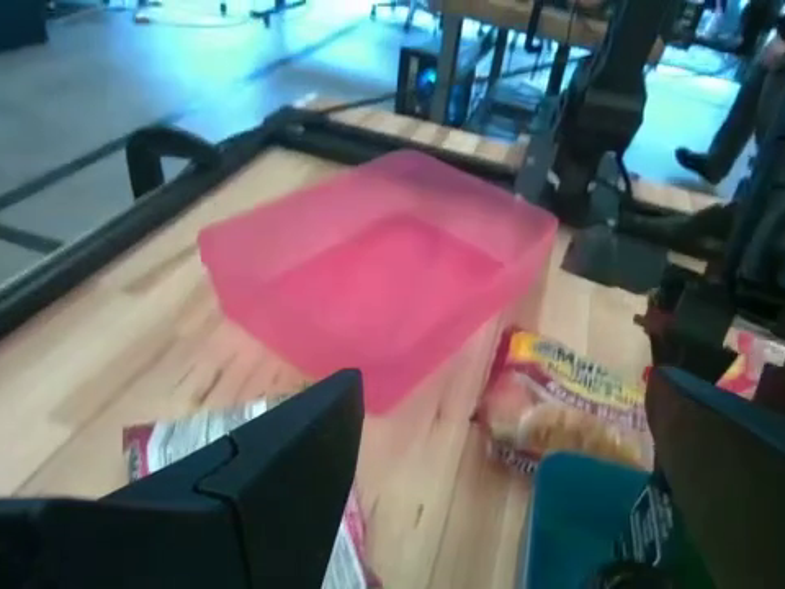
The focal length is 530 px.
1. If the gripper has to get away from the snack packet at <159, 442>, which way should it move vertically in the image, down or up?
up
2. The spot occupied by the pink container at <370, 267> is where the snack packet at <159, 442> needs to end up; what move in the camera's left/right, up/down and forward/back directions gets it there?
right by 0.076m, up by 0.107m, forward by 0.210m
